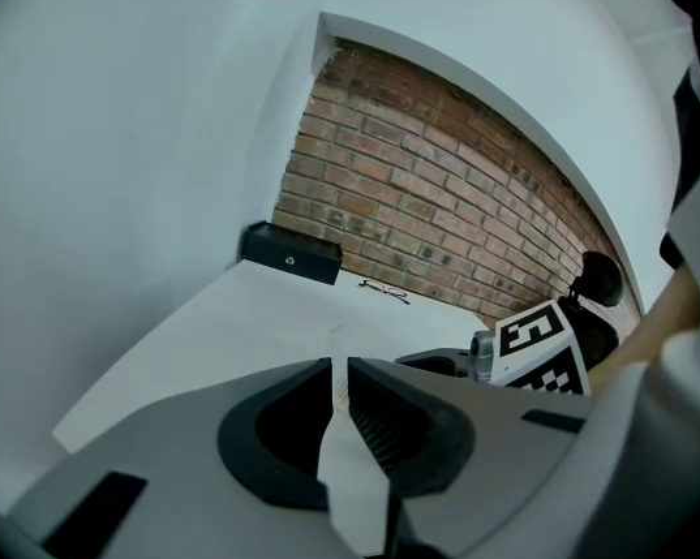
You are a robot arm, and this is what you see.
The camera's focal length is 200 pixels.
A string stretched from pixel [190, 334] to pixel [333, 304] would measure 10.8 inches.
Measured from the camera, pixel [430, 313] is 22.8 inches away.
When pixel [190, 334] and pixel [512, 288] are compared by camera distance, the farther is pixel [512, 288].
The Euclidean distance from pixel [326, 111] to pixel [360, 332] measures 23.5 inches.
The direct distance between pixel [323, 315] and pixel [512, 288] works out to 32.8 inches.
The depth of pixel [326, 111] minus the depth of pixel [323, 315] comes out to 3.0 inches.
Pixel [360, 332] sits 14.5 inches from the camera.
In camera coordinates, pixel [333, 304] has a depth of 16.7 inches.
